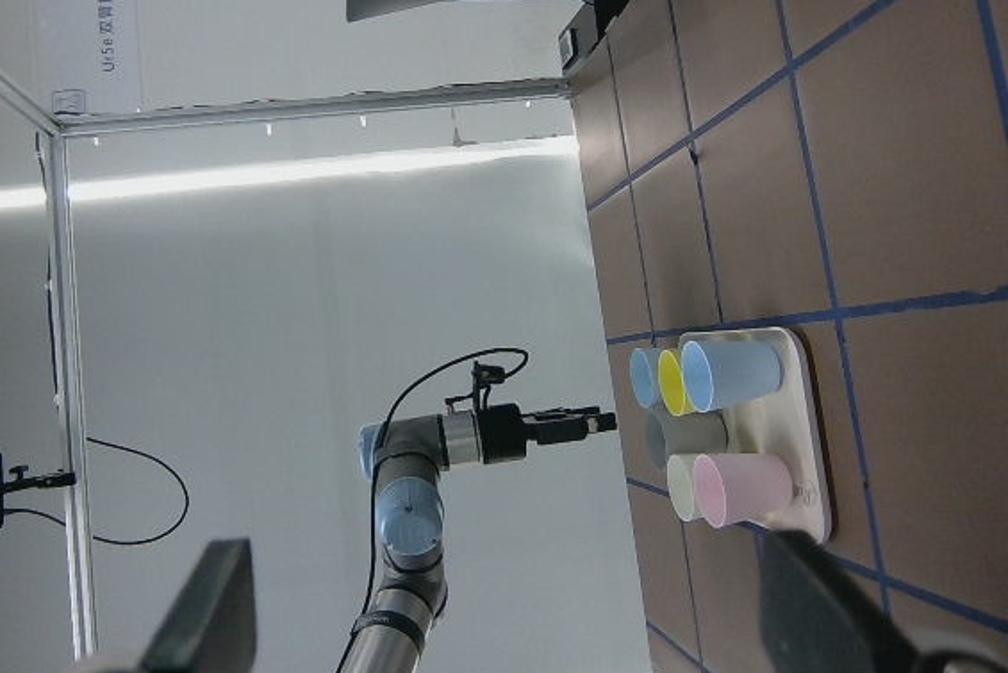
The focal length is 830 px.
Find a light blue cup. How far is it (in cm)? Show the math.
Position in the image: (728, 373)
Opposite edges: (684, 376), (782, 376)
Apparent size = 782 - 684 = 98 px
Actual size ≈ 9.9 cm
Distance from the camera = focal length · actual size / apparent size = 830 · 9.9 / 98 = 83.8 cm
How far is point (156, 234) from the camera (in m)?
2.621
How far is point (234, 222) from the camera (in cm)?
263.9
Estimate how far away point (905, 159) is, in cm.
65.2
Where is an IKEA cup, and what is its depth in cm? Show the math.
Position in the image: (673, 388)
Opposite edges: (663, 350), (681, 414)
Apparent size = √((681 - 663)² + (414 - 350)²) = 66 px
Actual size ≈ 7.6 cm
Distance from the camera = focal length · actual size / apparent size = 830 · 7.6 / 66 = 95.6 cm
